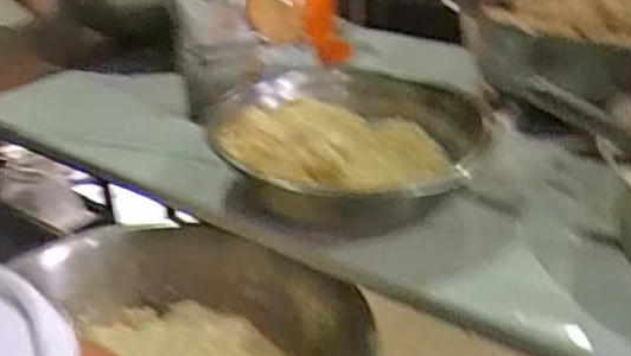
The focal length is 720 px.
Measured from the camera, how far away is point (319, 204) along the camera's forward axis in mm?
538

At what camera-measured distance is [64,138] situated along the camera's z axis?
0.730 meters

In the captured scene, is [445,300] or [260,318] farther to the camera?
[260,318]

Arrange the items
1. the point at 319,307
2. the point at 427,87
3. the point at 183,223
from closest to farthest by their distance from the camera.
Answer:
the point at 319,307
the point at 183,223
the point at 427,87

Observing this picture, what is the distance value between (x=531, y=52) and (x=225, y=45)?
12.45 inches

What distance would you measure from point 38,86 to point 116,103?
0.133m

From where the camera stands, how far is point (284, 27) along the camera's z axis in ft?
2.638

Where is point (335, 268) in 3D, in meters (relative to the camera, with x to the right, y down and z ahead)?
(0.015, 0.071, 0.564)

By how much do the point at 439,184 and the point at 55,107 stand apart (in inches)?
19.26

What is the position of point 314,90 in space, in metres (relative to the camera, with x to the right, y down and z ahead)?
(-0.001, -0.087, 0.716)

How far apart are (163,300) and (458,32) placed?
52.2cm

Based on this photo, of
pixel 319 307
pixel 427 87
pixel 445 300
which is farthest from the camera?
pixel 427 87

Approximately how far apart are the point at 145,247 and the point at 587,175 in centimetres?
40.8

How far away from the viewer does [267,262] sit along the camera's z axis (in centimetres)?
61.0

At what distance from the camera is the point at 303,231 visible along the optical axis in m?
0.571

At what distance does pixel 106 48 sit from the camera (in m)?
1.077

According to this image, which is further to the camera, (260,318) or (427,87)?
(427,87)

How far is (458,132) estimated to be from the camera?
2.201ft

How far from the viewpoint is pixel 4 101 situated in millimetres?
799

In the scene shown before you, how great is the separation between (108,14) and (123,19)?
0.083 feet

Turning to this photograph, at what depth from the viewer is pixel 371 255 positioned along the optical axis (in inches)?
21.83

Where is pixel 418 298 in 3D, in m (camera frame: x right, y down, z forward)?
(0.074, 0.087, 0.520)

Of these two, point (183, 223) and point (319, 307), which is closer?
point (319, 307)
